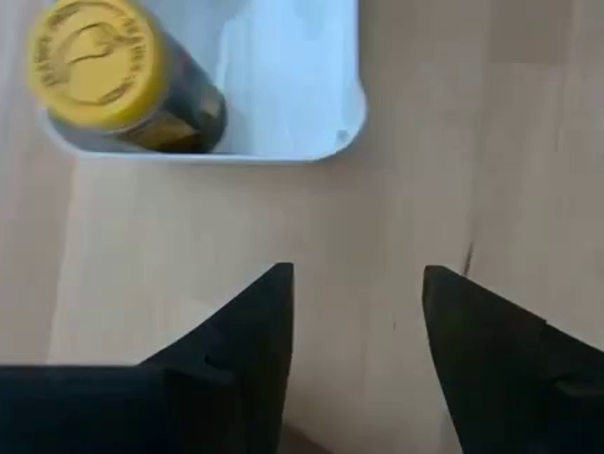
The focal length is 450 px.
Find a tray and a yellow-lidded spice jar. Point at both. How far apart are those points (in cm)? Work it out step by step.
Tray: pixel (257, 7), depth ≈ 26.7 cm
Yellow-lidded spice jar: pixel (122, 84), depth ≈ 15.7 cm
Offset across the image ≈ 8.3 cm
Depth offset = 26.7 - 15.7 = 11.0 cm
Straight-line distance = √(offset across the image² + depth offset²) = √(8.3² + 11.0²) = 13.8 cm
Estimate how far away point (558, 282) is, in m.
0.26
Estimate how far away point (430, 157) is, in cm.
26.4
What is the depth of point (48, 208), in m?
0.27
